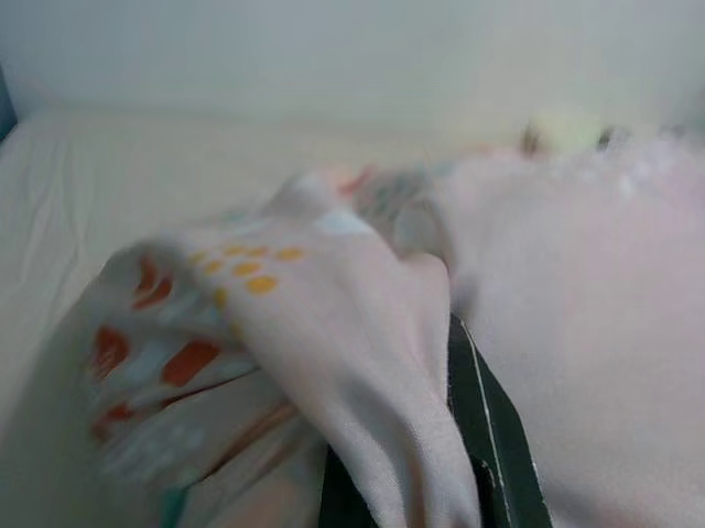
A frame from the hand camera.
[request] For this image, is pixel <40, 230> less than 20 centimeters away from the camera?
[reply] no
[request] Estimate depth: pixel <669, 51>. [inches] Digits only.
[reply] 38.7
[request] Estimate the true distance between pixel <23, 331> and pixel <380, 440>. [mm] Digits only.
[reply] 506
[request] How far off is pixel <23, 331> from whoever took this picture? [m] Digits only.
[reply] 0.441
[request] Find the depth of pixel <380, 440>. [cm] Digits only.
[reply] 6.2
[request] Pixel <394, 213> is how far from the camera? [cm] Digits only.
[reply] 13.1
